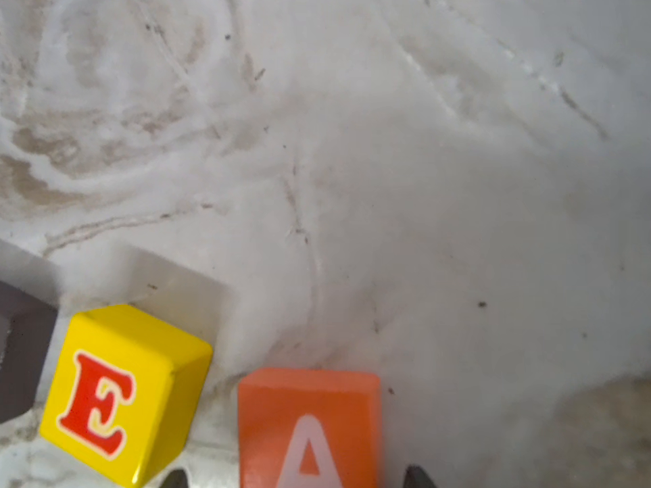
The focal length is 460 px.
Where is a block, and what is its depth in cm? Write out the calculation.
Location: (308, 413)
Endpoints: (240, 460), (380, 460)
Size in the image = 380 - 240 = 140 px
True size: about 2.9 cm
Depth = focal length * true size / size in the image = 460 * 2.9 / 140 = 9.5 cm
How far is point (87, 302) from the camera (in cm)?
12.5
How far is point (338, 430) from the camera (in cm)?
9.1
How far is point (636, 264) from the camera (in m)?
0.090
